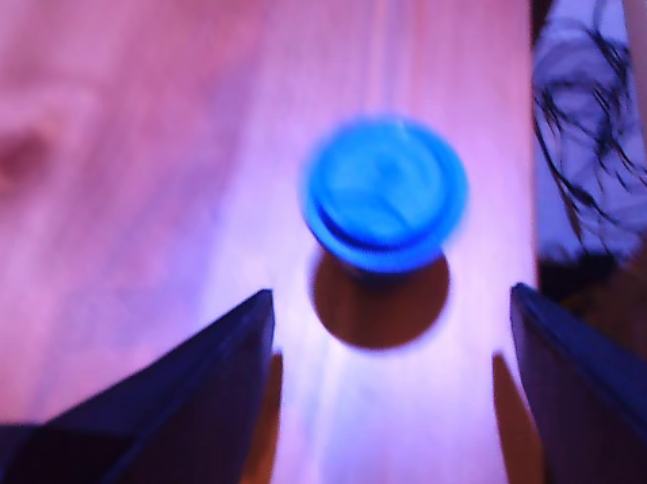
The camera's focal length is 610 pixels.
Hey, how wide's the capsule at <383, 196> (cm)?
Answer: ~3.4 cm
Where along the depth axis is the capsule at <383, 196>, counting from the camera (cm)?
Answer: ~12.7 cm
